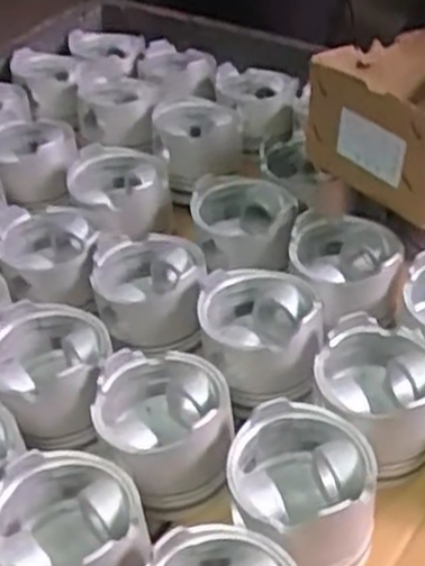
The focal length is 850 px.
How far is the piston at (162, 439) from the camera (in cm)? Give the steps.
Edge pixels: (166, 351), (166, 510)
Real size ≈ 11.0 cm
Size in the image = 510 − 351 = 159 px
Depth = focal length × real size / size in the image = 850 × 11.0 / 159 = 58.8 cm
